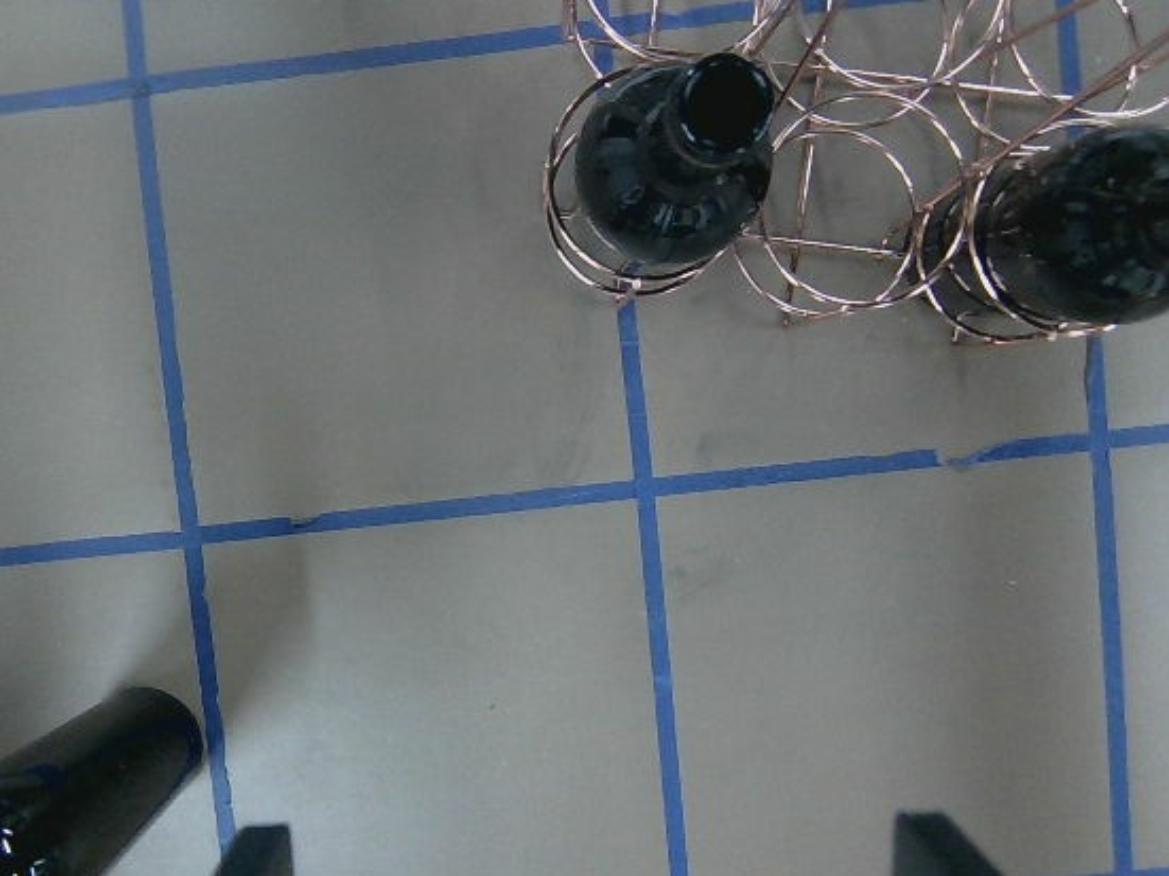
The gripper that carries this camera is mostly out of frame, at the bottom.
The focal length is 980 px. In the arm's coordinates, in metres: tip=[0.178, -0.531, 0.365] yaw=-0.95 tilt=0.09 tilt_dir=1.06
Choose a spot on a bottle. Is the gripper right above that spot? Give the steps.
Bottle: at (643, 189)
Where the gripper would land: (567, 580)
Offset right in the image ≈ 0.027 m
Offset up in the image ≈ 0.155 m
Image right, in the arm's axes = (cos(yaw), sin(yaw)) = (cos(-0.95), sin(-0.95)) = (0.582, -0.813)
Image up, in the arm's axes = (-sin(yaw), cos(yaw)) = (0.813, 0.582)
Move = offset right · image right + offset up · image up = 0.027 · (0.582, -0.813) + 0.155 · (0.813, 0.582) = (0.142, 0.068) m
Goal = tip + move = (0.178, -0.531) + (0.142, 0.068) = (0.320, -0.463) m
Length of the move = √(0.142² + 0.068²) = 0.157 m
Lined up (within 0.02 m)? 0.157 ≥ 0.02, so no
